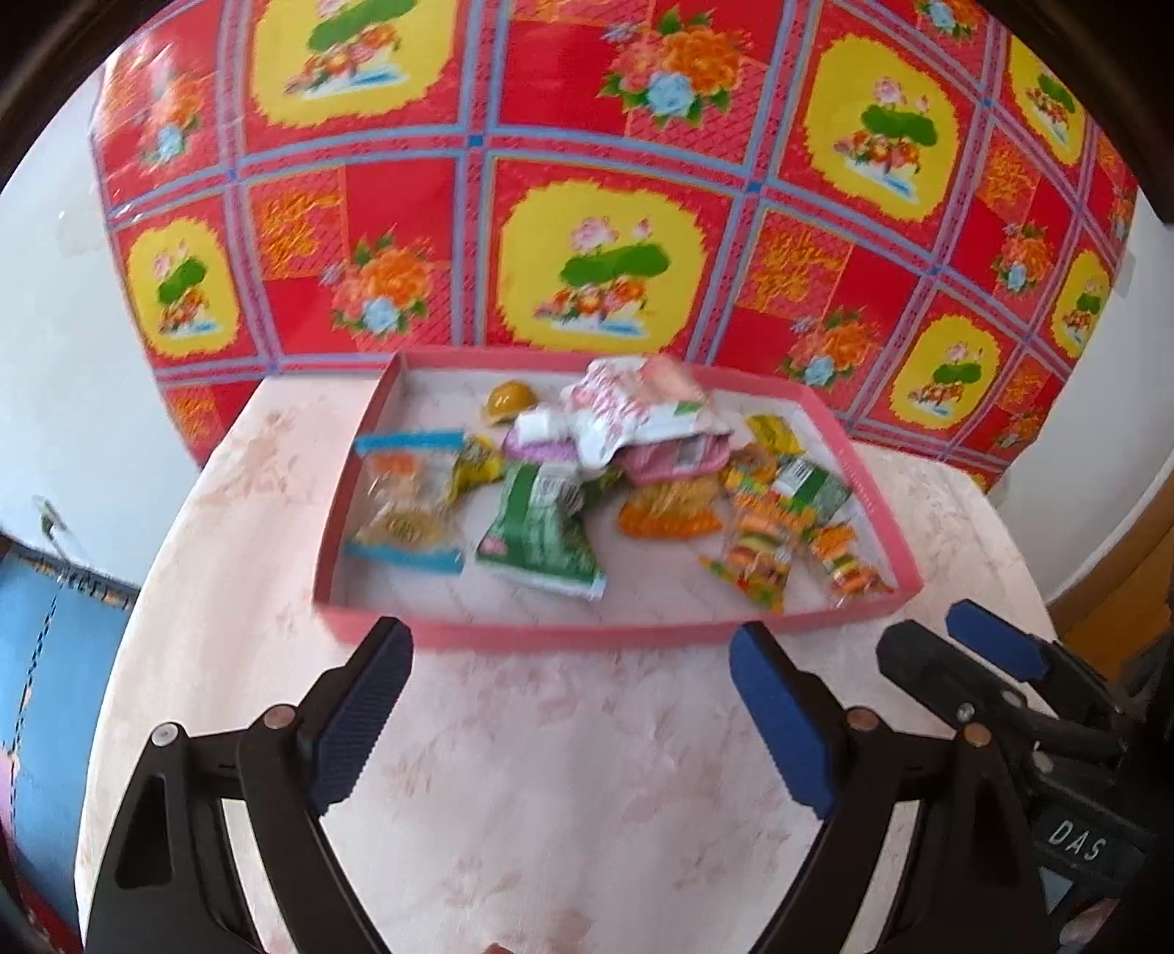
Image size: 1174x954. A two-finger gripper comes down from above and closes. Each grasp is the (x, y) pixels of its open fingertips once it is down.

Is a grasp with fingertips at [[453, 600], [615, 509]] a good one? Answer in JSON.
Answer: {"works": false, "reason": "blocked"}

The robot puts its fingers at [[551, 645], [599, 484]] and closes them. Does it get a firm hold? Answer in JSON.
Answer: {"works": false, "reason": "blocked"}

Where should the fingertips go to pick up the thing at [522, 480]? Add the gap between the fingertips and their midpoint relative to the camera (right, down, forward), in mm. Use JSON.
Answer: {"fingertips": [[475, 521], [614, 572]], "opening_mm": 63, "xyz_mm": [-11, 19, 188]}

